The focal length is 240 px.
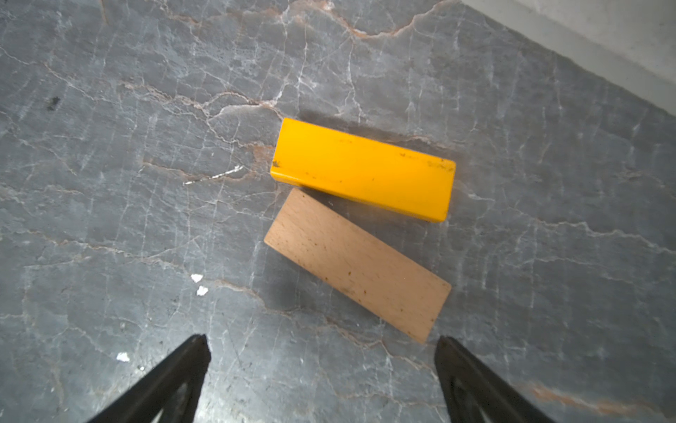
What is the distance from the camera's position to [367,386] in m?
0.121

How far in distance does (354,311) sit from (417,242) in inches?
1.91

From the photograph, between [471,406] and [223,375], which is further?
[223,375]

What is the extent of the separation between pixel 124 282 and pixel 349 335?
12.2 centimetres

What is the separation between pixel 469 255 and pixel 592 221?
2.77 inches

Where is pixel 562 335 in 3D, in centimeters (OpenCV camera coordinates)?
(12.4, 6.0, 12.4)

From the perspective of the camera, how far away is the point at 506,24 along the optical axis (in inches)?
5.54

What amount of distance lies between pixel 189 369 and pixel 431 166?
0.402 feet

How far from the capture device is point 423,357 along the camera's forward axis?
0.403 feet

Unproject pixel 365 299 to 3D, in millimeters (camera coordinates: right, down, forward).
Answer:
(19, 39, 111)

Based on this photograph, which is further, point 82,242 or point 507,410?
point 82,242

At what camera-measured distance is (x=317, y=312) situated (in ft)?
0.409

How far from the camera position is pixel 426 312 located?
0.364ft

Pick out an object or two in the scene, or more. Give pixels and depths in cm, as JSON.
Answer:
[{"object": "loose yellow block", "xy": [362, 169], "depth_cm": 11.7}, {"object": "loose tan block", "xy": [356, 263], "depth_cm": 11.3}]

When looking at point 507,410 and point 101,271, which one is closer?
point 507,410

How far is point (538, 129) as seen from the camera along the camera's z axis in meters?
0.134

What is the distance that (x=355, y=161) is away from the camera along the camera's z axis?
4.61 inches

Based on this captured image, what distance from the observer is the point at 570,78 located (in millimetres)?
137
